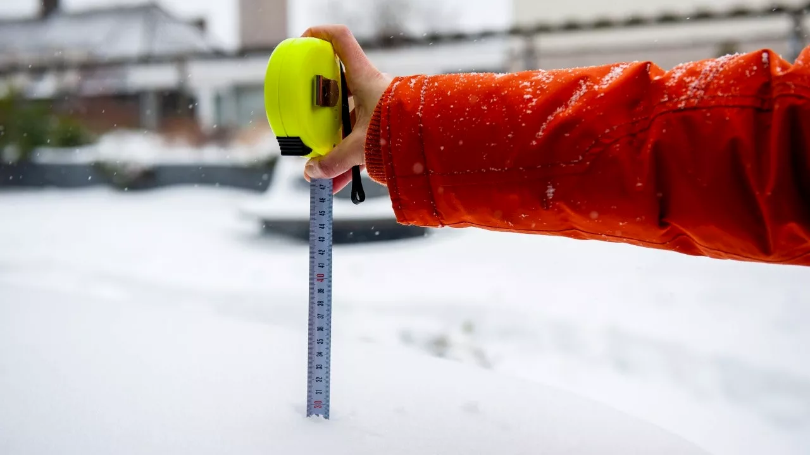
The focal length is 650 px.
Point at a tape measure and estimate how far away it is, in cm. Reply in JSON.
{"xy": [312, 135], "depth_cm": 49.6}
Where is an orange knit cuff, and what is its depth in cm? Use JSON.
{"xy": [376, 141], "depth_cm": 47.0}
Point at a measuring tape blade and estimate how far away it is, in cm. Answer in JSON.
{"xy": [319, 297], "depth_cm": 53.8}
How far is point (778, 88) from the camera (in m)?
0.355
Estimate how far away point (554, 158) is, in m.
0.408
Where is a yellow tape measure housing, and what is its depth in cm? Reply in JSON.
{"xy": [304, 97], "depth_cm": 48.5}
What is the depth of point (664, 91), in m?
0.392
